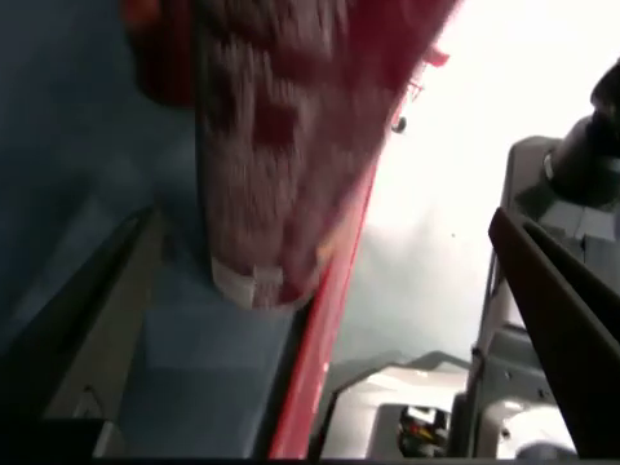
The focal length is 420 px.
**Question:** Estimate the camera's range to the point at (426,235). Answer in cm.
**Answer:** 143.0 centimetres

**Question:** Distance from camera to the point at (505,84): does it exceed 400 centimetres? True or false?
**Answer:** false

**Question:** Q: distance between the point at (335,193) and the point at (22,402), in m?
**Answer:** 0.098 metres

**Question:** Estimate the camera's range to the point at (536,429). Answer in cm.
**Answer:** 37.0 centimetres

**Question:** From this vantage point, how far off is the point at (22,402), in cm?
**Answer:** 6.5 centimetres

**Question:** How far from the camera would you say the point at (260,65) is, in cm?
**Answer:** 9.6 centimetres

